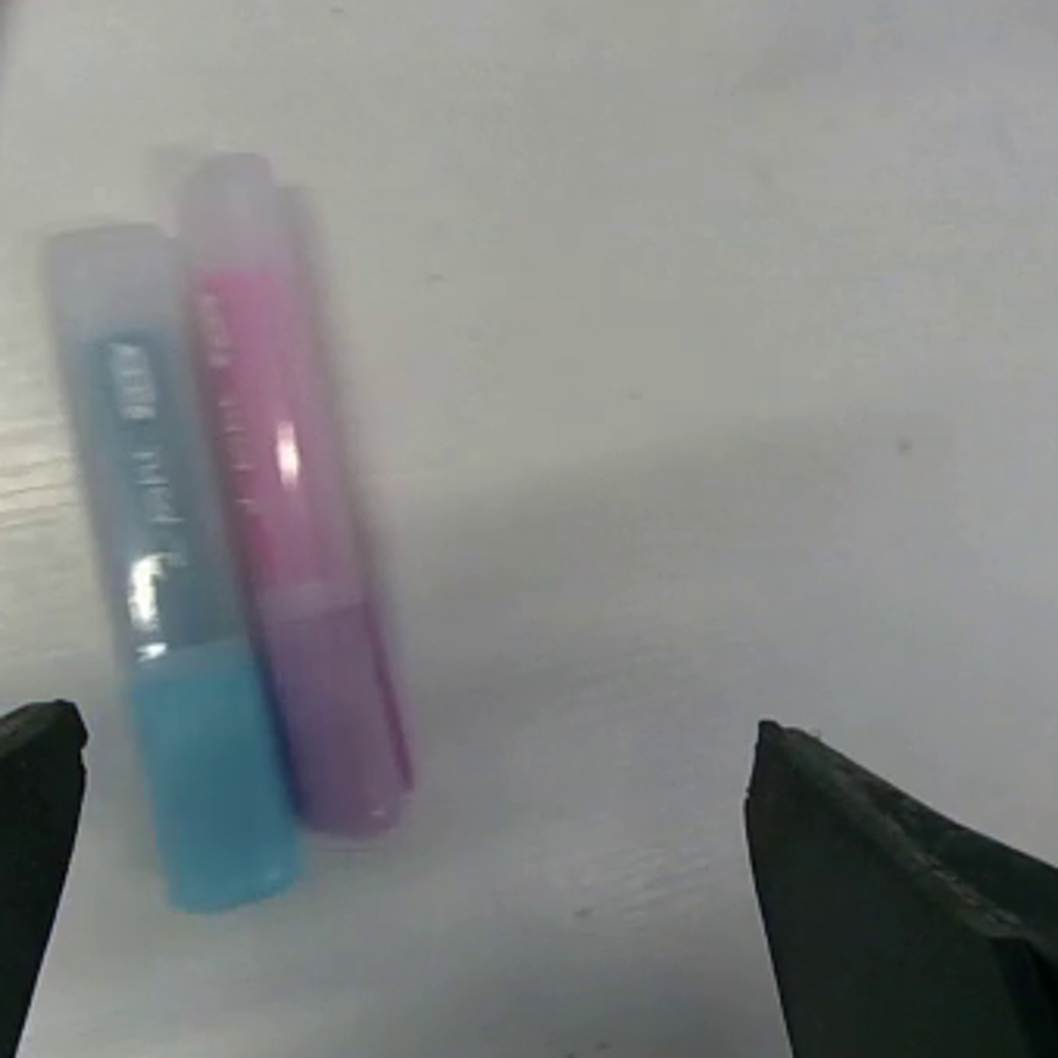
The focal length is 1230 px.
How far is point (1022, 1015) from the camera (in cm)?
7.6
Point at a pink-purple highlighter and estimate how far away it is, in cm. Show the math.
Location: (313, 597)
Opposite edges: (220, 161), (364, 835)
Size in the image = √((364 - 220)² + (835 - 161)²) = 689 px
True size ≈ 12.2 cm
Distance from the camera = focal length × true size / size in the image = 1230 × 12.2 / 689 = 21.8 cm
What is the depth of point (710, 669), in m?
0.244
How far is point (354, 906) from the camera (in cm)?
23.0
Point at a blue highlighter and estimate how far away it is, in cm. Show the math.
Location: (223, 816)
Opposite edges: (102, 229), (241, 902)
Size in the image = √((241 - 102)² + (902 - 229)²) = 687 px
True size ≈ 11.8 cm
Distance from the camera = focal length × true size / size in the image = 1230 × 11.8 / 687 = 21.1 cm
